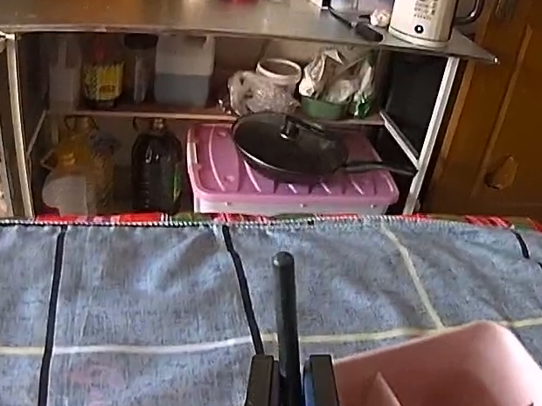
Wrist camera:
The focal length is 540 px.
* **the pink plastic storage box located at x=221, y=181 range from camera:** 133.8 cm.
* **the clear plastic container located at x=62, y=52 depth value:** 127.7 cm.
